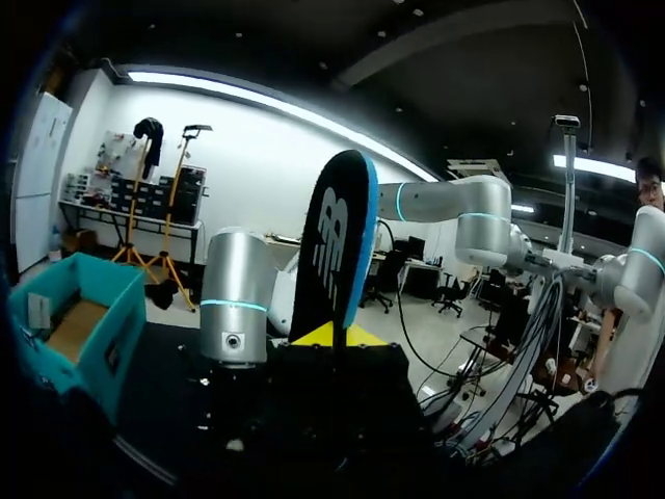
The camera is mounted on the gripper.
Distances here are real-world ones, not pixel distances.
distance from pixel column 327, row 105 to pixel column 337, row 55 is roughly 2.6 feet
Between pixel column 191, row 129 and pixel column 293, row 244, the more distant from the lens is pixel column 293, row 244.
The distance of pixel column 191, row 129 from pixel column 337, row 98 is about 6.9 feet.
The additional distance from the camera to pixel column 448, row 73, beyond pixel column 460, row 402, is 2.0 feet.
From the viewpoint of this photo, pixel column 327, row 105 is 8.8 feet away.
